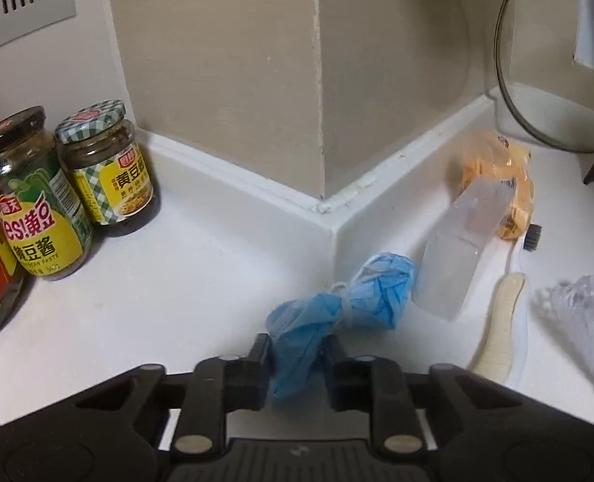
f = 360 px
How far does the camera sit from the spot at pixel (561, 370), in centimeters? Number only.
15.4
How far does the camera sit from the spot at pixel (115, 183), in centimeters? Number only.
24.6
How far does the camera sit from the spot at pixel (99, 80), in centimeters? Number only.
26.0
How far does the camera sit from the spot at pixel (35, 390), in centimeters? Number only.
16.2
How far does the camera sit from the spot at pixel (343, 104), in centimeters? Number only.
16.3
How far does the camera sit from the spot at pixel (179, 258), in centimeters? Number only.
24.7
